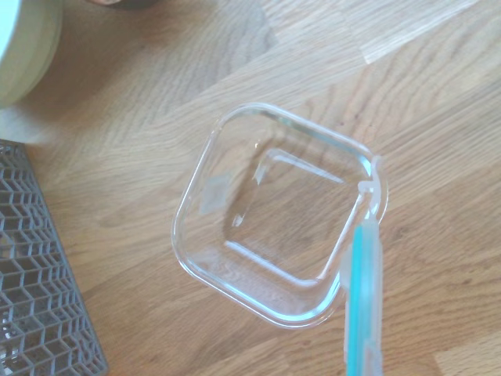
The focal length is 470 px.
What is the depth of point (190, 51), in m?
0.392
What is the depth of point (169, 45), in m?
0.399
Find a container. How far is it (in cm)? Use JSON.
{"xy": [280, 191], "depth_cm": 36.3}
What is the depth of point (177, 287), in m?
0.395
